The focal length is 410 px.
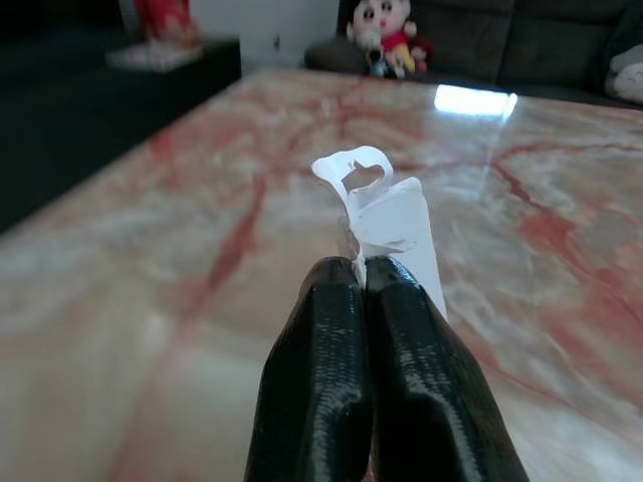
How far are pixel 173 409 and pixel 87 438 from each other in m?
0.033

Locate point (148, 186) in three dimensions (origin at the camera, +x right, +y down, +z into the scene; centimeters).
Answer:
(-14.7, -4.1, 34.4)

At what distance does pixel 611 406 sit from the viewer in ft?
0.621

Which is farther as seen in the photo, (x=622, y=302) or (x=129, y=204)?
(x=129, y=204)

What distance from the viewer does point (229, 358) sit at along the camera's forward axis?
0.650 ft

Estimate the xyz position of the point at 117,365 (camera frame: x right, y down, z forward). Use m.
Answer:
(-0.098, 0.061, 0.192)

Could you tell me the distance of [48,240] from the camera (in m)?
0.274

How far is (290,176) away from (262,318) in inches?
7.01

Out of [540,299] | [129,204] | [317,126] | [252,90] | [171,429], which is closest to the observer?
[171,429]

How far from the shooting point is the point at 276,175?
37.1 cm

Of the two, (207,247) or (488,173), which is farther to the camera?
(488,173)

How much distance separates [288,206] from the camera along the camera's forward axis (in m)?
0.327

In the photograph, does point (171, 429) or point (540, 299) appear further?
point (540, 299)

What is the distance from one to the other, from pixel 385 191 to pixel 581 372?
0.523ft

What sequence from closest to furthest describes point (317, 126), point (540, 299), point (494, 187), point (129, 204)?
point (540, 299), point (129, 204), point (494, 187), point (317, 126)

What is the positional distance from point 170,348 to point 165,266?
70 mm

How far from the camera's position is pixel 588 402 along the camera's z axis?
0.191m

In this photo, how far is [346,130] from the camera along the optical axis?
475 mm

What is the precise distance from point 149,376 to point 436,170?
309 millimetres

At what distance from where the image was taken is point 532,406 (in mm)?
187

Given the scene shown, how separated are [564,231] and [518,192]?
63mm

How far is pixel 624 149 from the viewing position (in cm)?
48.1

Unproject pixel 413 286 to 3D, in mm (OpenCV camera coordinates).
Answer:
(17, 10, 77)
